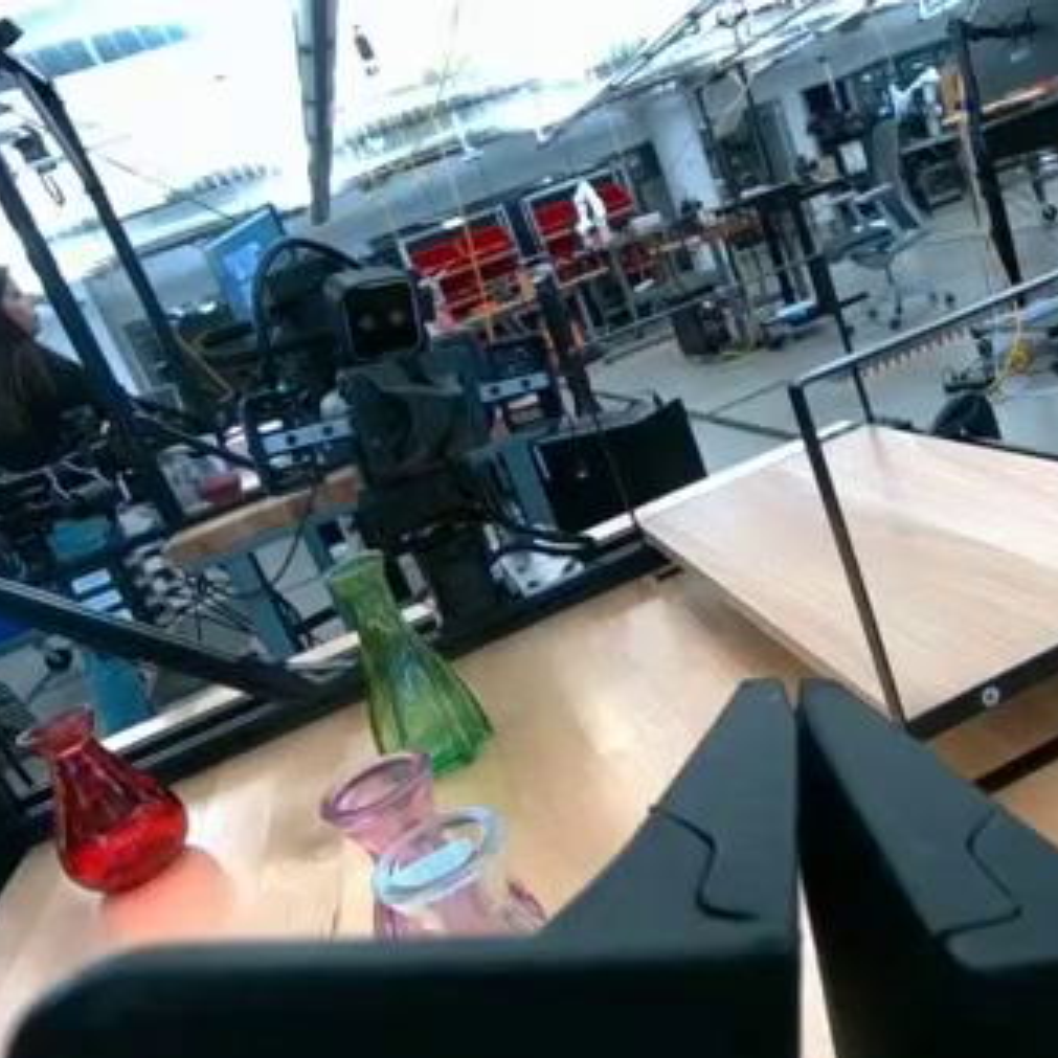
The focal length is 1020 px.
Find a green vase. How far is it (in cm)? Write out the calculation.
Location: (428, 720)
Endpoints: (326, 572), (455, 766)
Apparent span = sqrt((455 - 326)**2 + (766 - 572)**2) = 233 px
Real span ~ 13.1 cm
Depth = focal length * real span / apparent span = 1020 * 13.1 / 233 = 57.3 cm
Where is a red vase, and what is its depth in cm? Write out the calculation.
Location: (124, 817)
Endpoints: (61, 713), (144, 879)
Apparent span = sqrt((144 - 61)**2 + (879 - 713)**2) = 186 px
Real span ~ 10.7 cm
Depth = focal length * real span / apparent span = 1020 * 10.7 / 186 = 58.7 cm
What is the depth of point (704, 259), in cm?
458.5
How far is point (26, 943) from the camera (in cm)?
57.0
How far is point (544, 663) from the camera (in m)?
0.672
